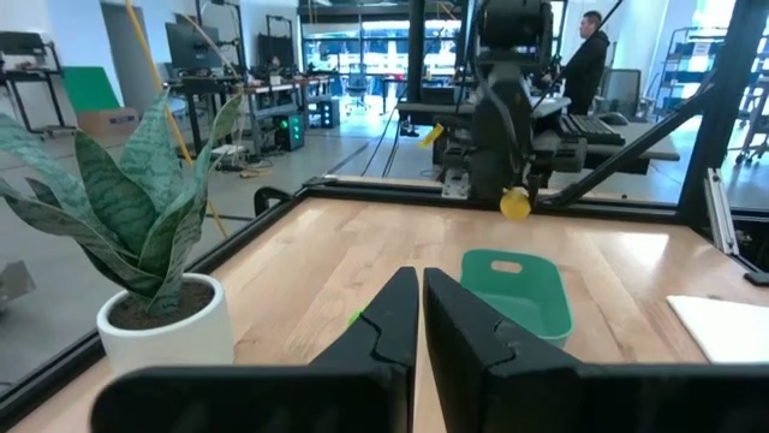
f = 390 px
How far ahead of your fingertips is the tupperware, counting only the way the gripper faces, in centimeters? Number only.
30.2
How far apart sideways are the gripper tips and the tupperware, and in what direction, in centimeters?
right: 14.1
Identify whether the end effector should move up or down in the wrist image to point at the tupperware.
down
